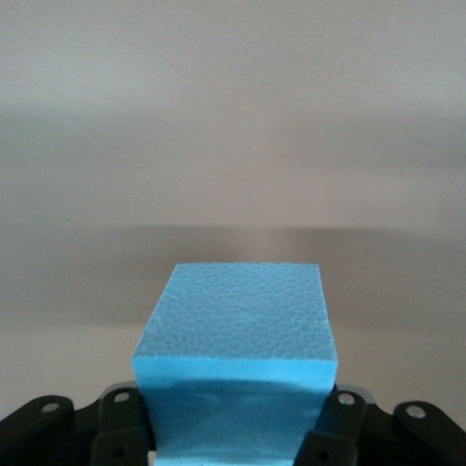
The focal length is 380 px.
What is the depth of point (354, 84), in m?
0.204
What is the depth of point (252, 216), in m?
0.230
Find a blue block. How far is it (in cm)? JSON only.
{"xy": [236, 361], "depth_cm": 11.3}
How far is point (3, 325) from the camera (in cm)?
26.0
